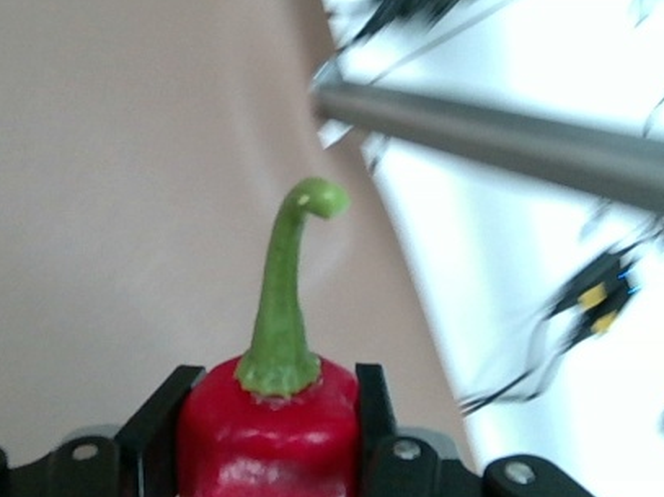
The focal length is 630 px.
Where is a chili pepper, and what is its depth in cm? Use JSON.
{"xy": [268, 434], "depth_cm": 12.2}
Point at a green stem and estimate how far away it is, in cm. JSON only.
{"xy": [279, 365], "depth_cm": 13.0}
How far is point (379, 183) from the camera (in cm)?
64.0
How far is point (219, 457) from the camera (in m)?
0.123
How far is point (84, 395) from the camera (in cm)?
53.7
